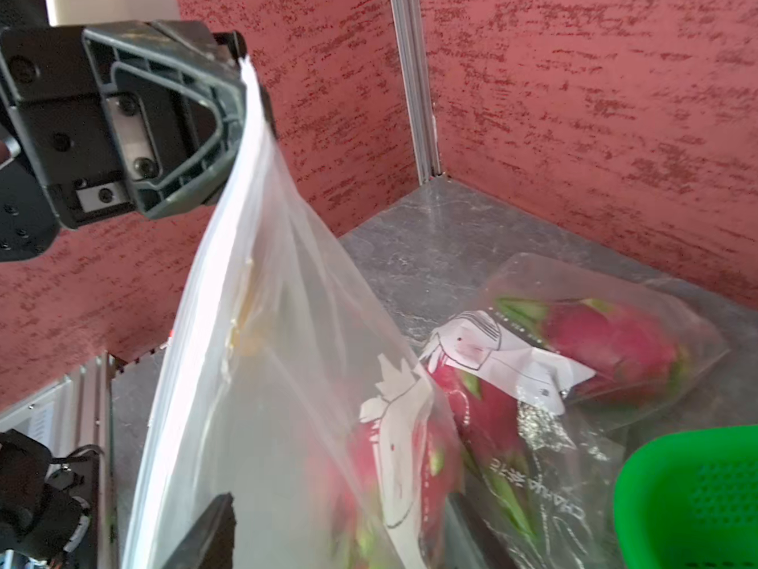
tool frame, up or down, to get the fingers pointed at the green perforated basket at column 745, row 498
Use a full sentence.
For pointing at the green perforated basket at column 745, row 498, the required vertical shift in the end effector's frame is down.

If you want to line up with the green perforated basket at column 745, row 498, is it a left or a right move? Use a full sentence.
With respect to the fingers, the green perforated basket at column 745, row 498 is located on the right.

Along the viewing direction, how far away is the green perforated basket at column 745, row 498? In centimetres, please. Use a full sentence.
The green perforated basket at column 745, row 498 appears at a camera distance of 26.8 cm.

